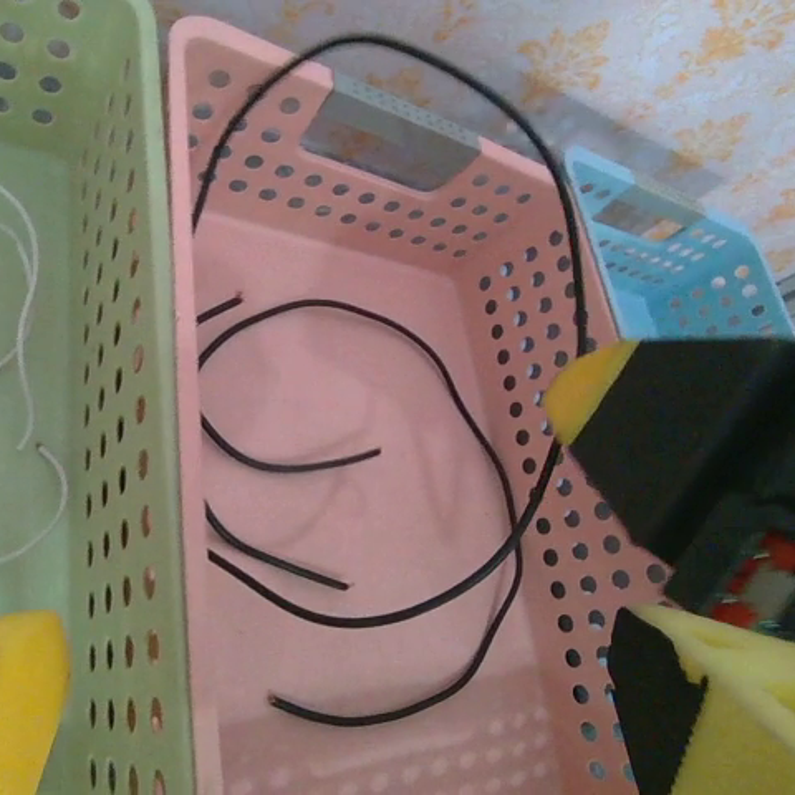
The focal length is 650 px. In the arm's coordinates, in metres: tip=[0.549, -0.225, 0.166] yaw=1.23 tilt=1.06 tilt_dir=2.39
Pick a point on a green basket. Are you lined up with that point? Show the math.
Green basket: at (121, 332)
Going straight down, the gripper lands at: (164, 672)
Offset right in the picture ≈ -0.017 m
Offset up in the picture ≈ 0.093 m
Picture right, in the arm's axes = (cos(yaw), sin(yaw)) = (cos(1.23), sin(1.23)) = (0.334, 0.942)
Picture up, in the arm's axes = (-sin(yaw), cos(yaw)) = (-0.942, 0.334)
Move = offset right × picture right + offset up × picture up = -0.017 × (0.334, 0.942) + 0.093 × (-0.942, 0.334) = (-0.093, 0.015) m
New position = tip + move = (0.549, -0.225) + (-0.093, 0.015) = (0.456, -0.210) m
Length of the move = √((-0.093)² + 0.015²) = 0.094 m
Lined up (within 0.02 m)? 0.094 ≥ 0.02, so no
